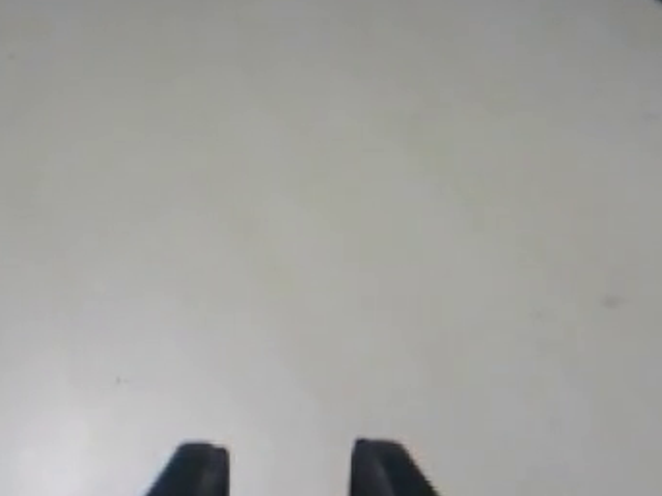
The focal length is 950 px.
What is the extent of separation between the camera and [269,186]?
454 millimetres

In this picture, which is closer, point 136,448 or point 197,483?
point 197,483

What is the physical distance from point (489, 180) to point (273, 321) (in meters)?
0.149

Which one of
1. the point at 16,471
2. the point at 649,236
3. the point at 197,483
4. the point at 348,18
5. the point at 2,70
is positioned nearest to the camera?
the point at 197,483

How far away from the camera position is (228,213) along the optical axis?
0.435 metres

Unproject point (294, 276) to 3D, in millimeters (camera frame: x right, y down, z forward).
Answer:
(-16, 12, 403)

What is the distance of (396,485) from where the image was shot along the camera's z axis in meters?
0.102

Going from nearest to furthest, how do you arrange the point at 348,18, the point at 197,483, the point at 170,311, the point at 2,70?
the point at 197,483, the point at 170,311, the point at 2,70, the point at 348,18

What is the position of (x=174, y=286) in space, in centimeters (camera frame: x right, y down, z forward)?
(-6.5, 1.6, 39.3)

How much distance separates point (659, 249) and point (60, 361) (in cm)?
26.6

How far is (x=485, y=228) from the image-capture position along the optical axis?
17.28 inches

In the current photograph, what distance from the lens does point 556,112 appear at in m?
0.527

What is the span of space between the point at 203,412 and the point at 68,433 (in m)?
0.048

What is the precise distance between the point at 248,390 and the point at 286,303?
51 millimetres

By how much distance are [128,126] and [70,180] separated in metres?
0.055

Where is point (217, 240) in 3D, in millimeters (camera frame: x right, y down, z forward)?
(-50, -3, 419)

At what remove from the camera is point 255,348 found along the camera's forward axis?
1.209ft

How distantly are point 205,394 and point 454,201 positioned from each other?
16.8 centimetres

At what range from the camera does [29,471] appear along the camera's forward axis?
316 millimetres

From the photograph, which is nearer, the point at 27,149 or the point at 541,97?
the point at 27,149

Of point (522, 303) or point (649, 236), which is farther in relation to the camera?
point (649, 236)

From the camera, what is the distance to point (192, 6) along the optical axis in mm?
605

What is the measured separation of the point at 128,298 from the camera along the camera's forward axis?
38.6 centimetres
